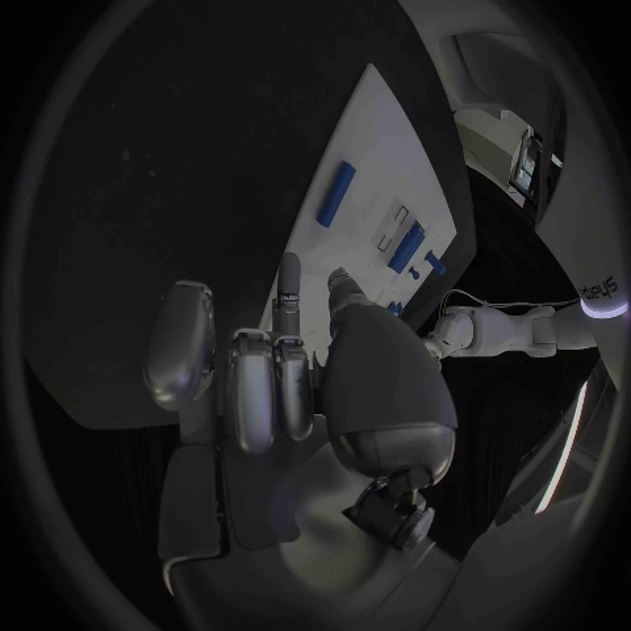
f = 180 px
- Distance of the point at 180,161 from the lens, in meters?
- The point at 180,161 sits about 0.085 m away.
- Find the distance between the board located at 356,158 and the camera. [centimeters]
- Somewhere near 13.8 cm.
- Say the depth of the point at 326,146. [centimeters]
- Looks like 12.4 cm.
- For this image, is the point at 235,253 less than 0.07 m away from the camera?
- No
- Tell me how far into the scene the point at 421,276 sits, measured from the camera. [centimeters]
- 35.6 cm.
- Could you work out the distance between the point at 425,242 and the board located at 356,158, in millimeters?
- It's about 209 mm.
